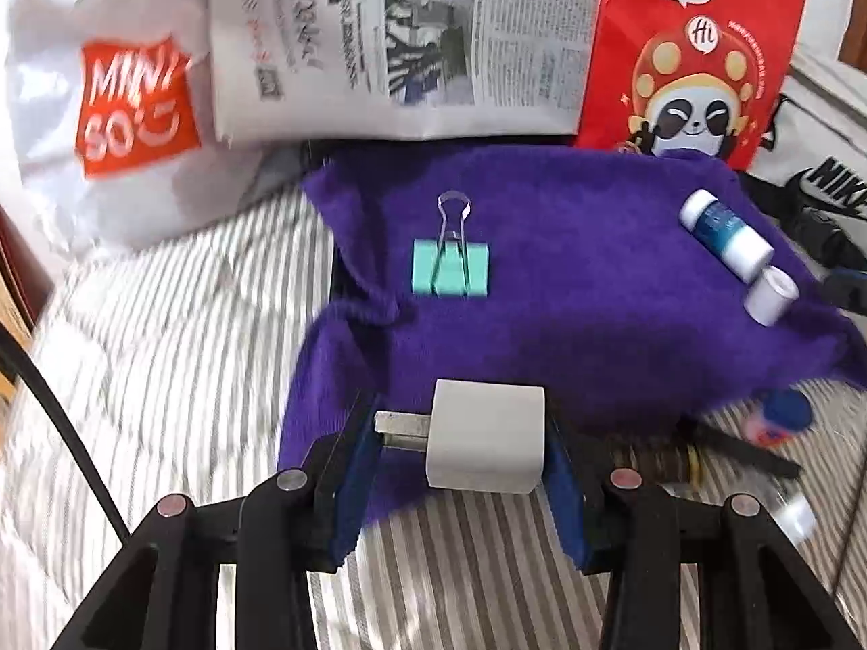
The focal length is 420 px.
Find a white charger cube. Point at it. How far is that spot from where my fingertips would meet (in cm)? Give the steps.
Where the fingertips would meet: pixel (456, 402), depth ≈ 13.1 cm
White charger cube: pixel (488, 433), depth ≈ 9.5 cm
Ahead = object depth - fingertip depth = 9.5 - 13.1 = -3.6 cm
Right of the fingertips ≈ 0.8 cm
Down from the fingertips ≈ -0.1 cm
Total distance = sqrt(ahead^2 + right^2 + down^2) = sqrt((-3.6)^2 + 0.8^2 + (-0.1)^2) = 3.7 cm
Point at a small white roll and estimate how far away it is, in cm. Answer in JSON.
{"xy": [774, 293], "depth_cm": 21.8}
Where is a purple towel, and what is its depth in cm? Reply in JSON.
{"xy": [608, 308], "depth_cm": 23.1}
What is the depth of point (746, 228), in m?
0.249
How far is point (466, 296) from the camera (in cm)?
22.8
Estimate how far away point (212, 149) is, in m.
0.208
